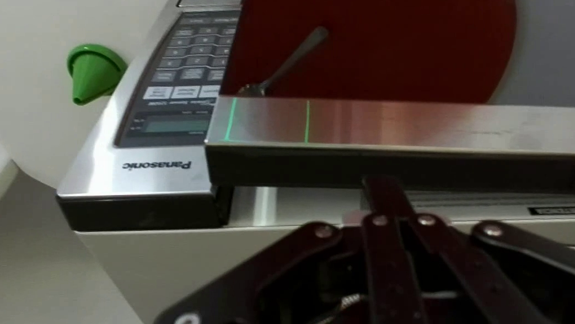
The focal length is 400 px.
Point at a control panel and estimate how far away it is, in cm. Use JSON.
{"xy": [188, 58], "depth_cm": 32.5}
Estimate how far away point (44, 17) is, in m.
0.46
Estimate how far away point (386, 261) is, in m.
0.10
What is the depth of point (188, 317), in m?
0.09
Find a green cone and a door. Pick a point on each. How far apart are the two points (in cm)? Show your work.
Green cone: at (94, 74), depth ≈ 47.6 cm
Door: at (433, 125), depth ≈ 21.5 cm
Offset across the image ≈ 32.8 cm
Depth offset = 47.6 − 21.5 = 26.1 cm
Total distance = √(offset across the image² + depth offset²) = √(32.8² + 26.1²) = 41.9 cm
